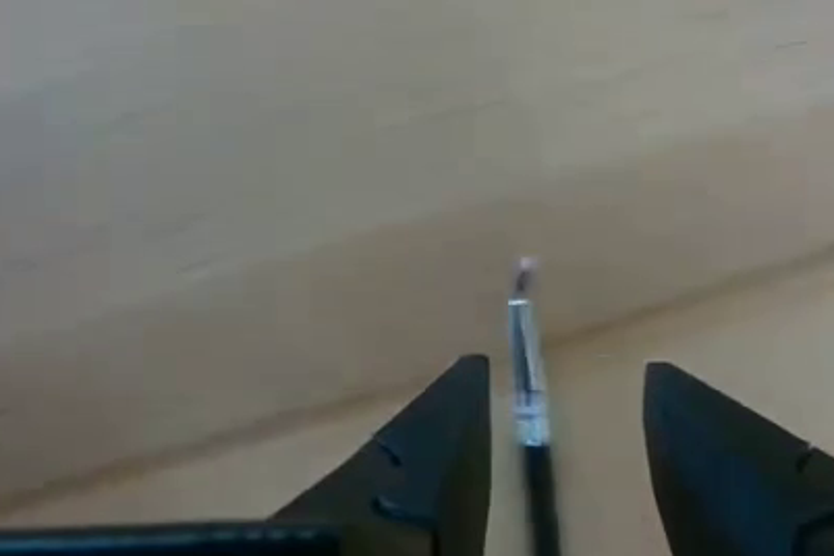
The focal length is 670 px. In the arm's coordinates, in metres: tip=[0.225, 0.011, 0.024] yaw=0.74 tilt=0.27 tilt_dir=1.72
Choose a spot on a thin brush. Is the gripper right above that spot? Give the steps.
Thin brush: pixel (523, 359)
Spot straight below the gripper: (548, 354)
Gap right in the picture ≈ -0.005 m
Gap up in the picture ≈ -0.001 m
Picture right, in the arm's axes = (cos(yaw), sin(yaw)) = (cos(0.74), sin(0.74)) = (0.738, 0.674)
Picture up, in the arm's axes = (-sin(yaw), cos(yaw)) = (-0.674, 0.738)
Move = gap right × picture right + gap up × picture up = -0.005 × (0.738, 0.674) + (-0.001) × (-0.674, 0.738) = (-0.003, -0.004) m
Goal = tip + move = (0.225, 0.011) + (-0.003, -0.004) = (0.222, 0.007) m
Distance to move = √((-0.003)² + (-0.004)²) = 0.005 m
Lined up (within 0.02 m)? 0.005 < 0.02, so yes
